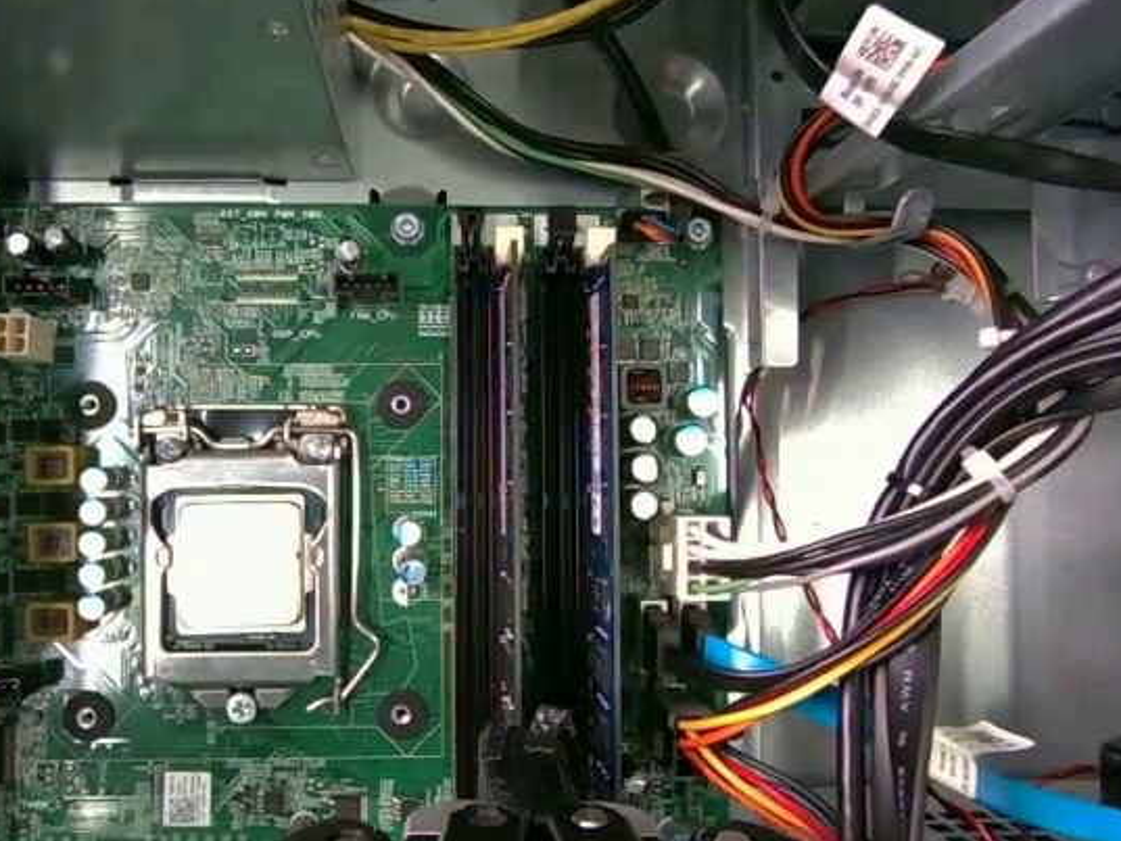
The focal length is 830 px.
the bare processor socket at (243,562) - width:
1.9 in
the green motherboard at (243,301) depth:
8.0 in
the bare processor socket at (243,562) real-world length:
2.7 in
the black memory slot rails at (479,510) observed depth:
7.9 in
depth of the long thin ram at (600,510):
7.4 in
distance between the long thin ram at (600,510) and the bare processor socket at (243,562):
3.3 in
